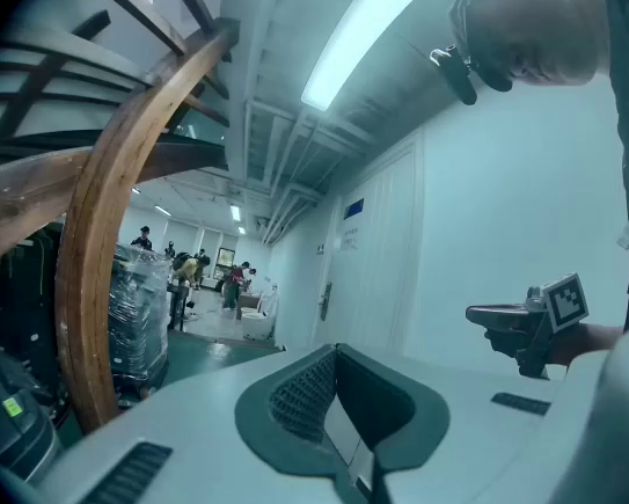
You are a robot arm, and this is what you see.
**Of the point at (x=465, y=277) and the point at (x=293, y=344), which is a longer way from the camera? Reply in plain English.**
The more distant is the point at (x=293, y=344).

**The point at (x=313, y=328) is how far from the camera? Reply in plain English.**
Approximately 5.0 ft.

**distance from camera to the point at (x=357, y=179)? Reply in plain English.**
Approximately 4.6 ft.

